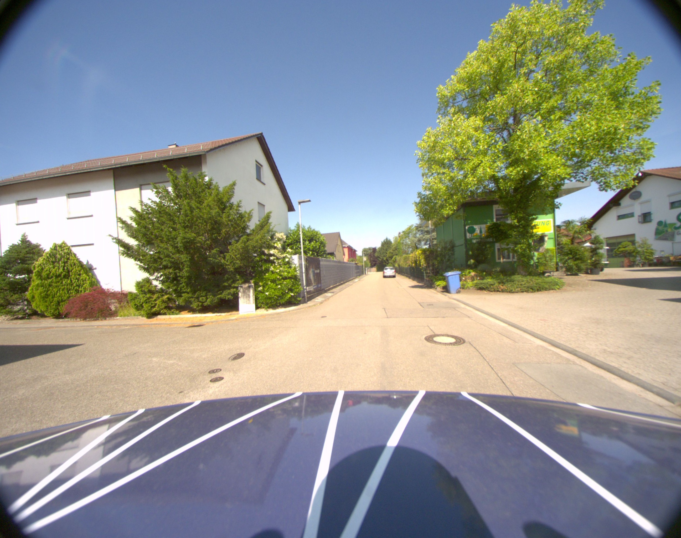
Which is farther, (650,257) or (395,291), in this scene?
(650,257)

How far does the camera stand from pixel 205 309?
34.0 feet

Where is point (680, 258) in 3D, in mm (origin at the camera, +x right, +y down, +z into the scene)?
(28565, -1140, 20173)

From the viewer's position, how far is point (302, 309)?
10418mm

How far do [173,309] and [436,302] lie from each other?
11320 mm

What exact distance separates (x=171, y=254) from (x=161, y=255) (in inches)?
13.4

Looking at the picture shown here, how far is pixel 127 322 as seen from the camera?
9979 millimetres

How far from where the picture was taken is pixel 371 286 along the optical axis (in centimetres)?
1717

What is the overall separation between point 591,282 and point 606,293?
3.32m

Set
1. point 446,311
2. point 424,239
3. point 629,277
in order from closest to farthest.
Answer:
point 446,311 < point 629,277 < point 424,239

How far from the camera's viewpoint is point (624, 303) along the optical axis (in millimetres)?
7113

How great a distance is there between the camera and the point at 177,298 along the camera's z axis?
9620mm

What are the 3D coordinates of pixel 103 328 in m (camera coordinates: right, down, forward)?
(-9.05, 2.15, 9.08)

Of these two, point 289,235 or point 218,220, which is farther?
point 289,235

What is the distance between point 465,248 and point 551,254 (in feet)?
16.9

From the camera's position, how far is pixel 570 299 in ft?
26.8

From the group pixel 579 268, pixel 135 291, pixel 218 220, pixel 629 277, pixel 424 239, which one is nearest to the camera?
pixel 218 220

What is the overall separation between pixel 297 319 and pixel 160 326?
16.7 ft

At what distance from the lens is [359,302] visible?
9939 millimetres

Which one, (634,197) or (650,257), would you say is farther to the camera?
(634,197)

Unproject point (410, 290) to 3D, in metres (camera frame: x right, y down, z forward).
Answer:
(3.88, 1.08, 13.51)

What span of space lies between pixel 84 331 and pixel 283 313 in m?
7.05

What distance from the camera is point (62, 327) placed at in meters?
9.67
